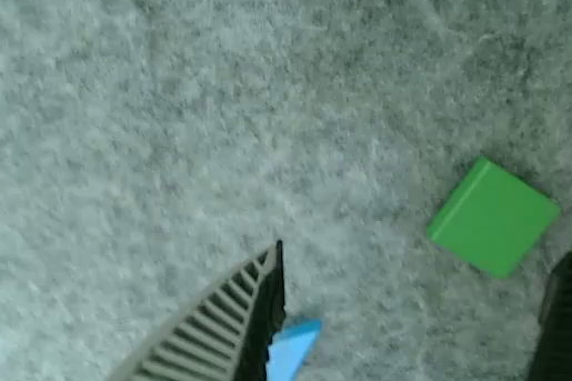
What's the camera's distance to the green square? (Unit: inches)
6.7 in
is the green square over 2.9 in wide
no
